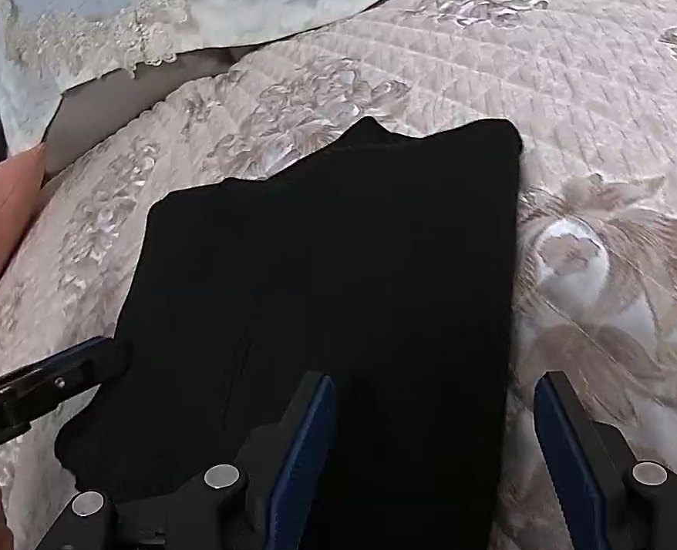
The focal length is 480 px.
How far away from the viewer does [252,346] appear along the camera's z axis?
7.21 inches

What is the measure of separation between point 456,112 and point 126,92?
623 mm

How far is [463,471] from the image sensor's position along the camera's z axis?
0.12 meters

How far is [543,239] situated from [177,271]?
0.18 m

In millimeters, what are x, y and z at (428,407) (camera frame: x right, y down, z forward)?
(27, 41, 140)

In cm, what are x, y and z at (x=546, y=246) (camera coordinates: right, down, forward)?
(7.7, -1.0, 16.3)

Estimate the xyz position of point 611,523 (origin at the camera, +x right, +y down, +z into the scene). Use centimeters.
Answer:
(4.2, 4.2, 6.0)

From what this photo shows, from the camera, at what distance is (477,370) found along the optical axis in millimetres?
141

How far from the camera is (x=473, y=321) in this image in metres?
0.15

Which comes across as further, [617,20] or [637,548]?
[617,20]

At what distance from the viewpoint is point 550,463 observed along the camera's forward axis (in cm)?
9.3

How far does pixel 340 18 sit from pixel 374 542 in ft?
1.68

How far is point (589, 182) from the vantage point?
0.17 metres

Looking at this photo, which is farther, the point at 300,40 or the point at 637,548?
the point at 300,40

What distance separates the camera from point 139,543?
69 mm

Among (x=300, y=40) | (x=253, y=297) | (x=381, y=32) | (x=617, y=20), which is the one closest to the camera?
(x=253, y=297)

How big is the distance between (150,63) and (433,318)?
2.093 ft

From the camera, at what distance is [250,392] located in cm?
17.0

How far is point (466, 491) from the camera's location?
0.12 metres

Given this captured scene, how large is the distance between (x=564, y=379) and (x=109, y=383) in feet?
0.68

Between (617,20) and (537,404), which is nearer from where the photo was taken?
(537,404)

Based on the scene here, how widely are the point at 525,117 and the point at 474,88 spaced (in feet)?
0.17

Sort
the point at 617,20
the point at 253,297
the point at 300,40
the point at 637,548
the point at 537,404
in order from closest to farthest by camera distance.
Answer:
the point at 637,548 < the point at 537,404 < the point at 253,297 < the point at 617,20 < the point at 300,40
